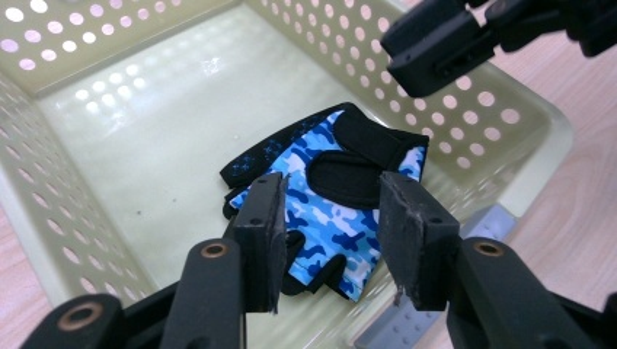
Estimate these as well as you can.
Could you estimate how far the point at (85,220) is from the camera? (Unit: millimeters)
164
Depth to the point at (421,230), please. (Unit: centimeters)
7.1
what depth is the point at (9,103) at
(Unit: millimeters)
181
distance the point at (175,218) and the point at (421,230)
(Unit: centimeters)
17.1
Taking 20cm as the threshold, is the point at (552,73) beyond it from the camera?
yes
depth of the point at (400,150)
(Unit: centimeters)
19.4
